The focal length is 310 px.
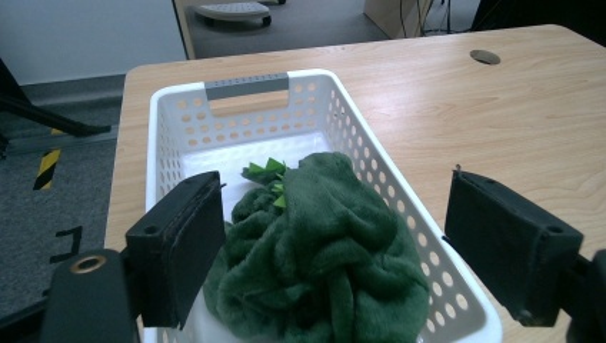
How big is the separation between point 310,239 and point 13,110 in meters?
1.297

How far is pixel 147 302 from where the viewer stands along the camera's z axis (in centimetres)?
6.7

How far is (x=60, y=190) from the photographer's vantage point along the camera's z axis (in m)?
1.007

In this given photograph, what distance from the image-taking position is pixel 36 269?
0.836 m

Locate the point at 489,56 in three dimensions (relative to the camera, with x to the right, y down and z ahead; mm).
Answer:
(308, -191, 510)

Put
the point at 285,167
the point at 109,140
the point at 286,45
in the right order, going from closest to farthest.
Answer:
the point at 285,167 → the point at 109,140 → the point at 286,45

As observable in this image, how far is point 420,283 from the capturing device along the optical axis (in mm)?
186

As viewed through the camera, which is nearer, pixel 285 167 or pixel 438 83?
pixel 285 167

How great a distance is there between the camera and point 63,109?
126.2 cm

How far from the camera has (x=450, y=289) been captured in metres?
0.185

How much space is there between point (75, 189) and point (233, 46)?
1.021 metres

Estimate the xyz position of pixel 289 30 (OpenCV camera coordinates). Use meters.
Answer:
(-0.080, -0.816, 1.789)

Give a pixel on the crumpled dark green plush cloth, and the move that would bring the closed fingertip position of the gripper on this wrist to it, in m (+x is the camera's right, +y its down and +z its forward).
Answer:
(322, 250), offset (0.001, 0.038, 0.063)

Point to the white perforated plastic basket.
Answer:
(242,107)

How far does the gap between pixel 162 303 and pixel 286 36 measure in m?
1.845

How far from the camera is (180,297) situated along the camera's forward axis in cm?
7.0

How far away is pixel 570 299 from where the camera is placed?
0.063 meters

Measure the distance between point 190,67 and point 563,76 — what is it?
0.566m

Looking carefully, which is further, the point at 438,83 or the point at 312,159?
the point at 438,83
